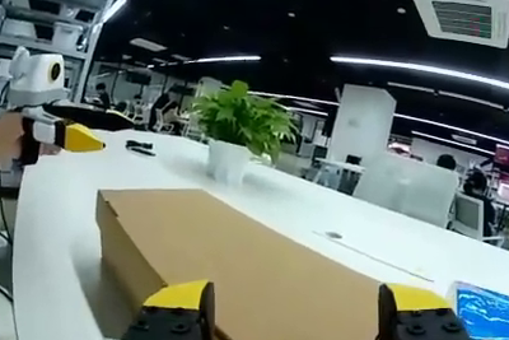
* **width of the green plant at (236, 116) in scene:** 17.3 centimeters
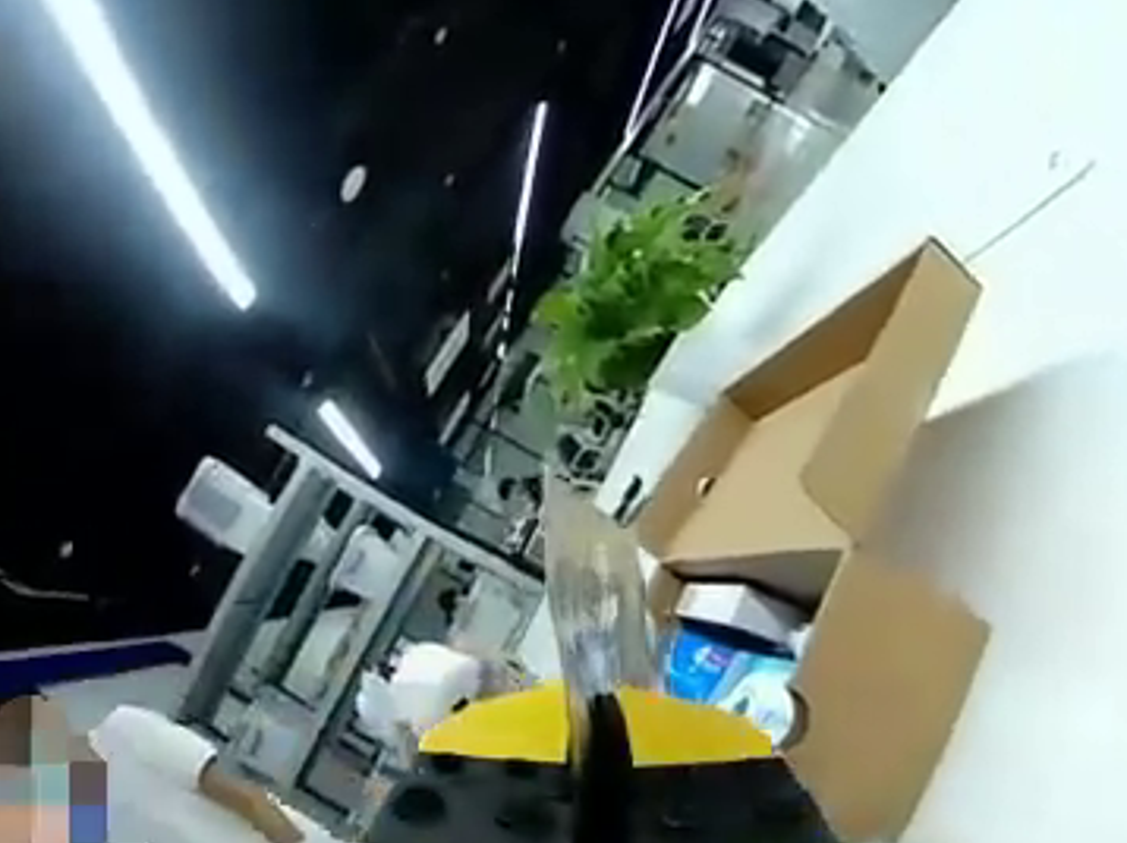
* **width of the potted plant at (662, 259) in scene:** 17.4 centimeters
